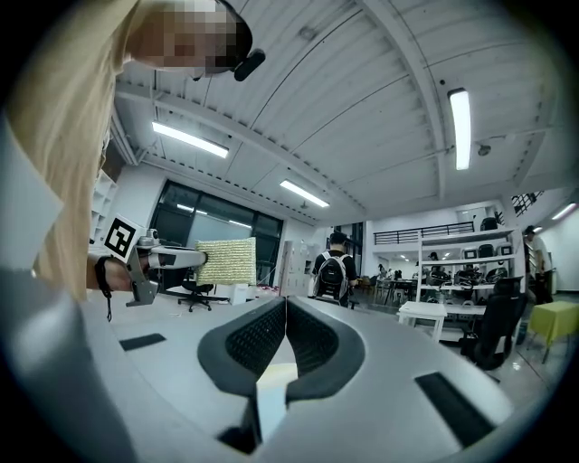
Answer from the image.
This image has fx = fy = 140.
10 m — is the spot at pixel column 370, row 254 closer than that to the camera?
yes
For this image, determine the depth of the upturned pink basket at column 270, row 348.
This image doesn't seem to have an upturned pink basket in it.
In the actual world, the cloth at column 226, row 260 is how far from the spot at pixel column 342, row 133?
2.09 m
